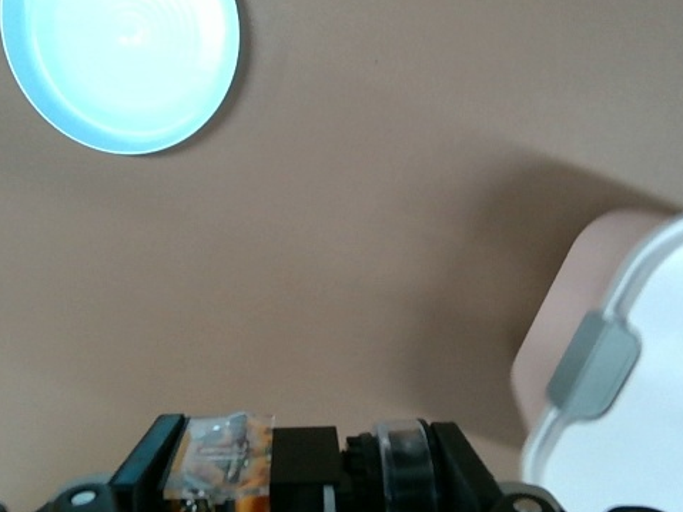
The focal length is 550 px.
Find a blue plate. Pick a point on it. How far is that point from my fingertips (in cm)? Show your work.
Where the fingertips would meet: pixel (309, 457), depth ≈ 16.4 cm
Blue plate: pixel (119, 10), depth ≈ 42.8 cm
Ahead = object depth − fingertip depth = 42.8 − 16.4 = 26.4 cm
Right of the fingertips ≈ -16.5 cm
Down from the fingertips ≈ -24.8 cm
Distance = √(ahead² + right² + down²) = √(26.4² + (-16.5)² + (-24.8)²) = 39.8 cm
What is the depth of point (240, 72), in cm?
43.9
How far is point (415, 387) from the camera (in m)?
0.503
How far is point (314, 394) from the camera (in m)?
0.509
